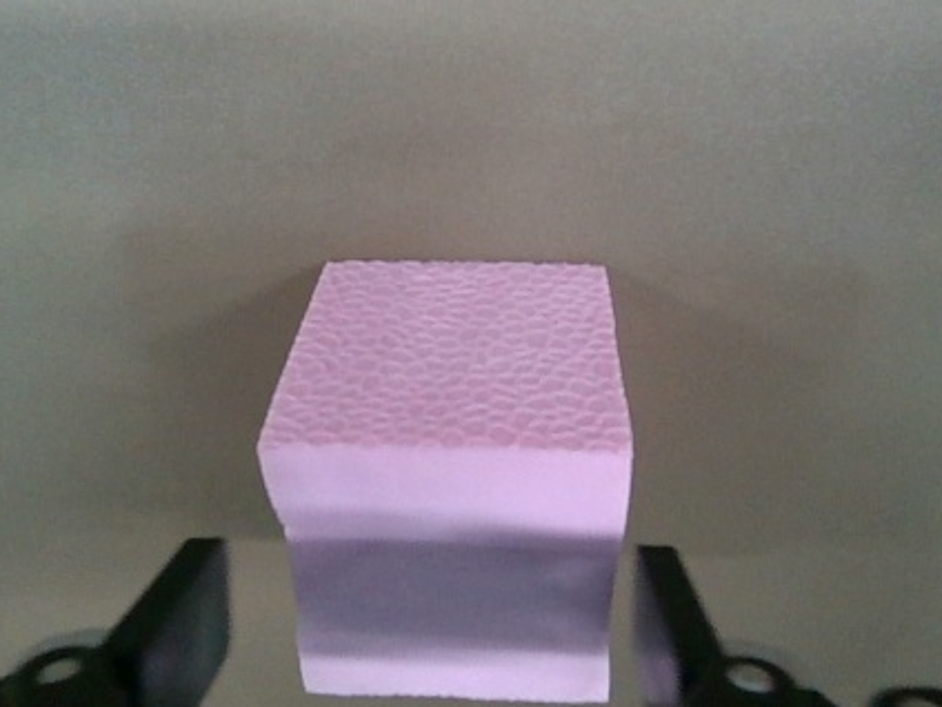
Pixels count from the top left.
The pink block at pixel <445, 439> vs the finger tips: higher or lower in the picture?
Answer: Higher.
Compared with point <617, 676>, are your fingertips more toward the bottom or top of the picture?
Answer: Top.
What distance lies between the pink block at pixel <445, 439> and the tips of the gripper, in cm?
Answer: Approximately 4.7 cm.
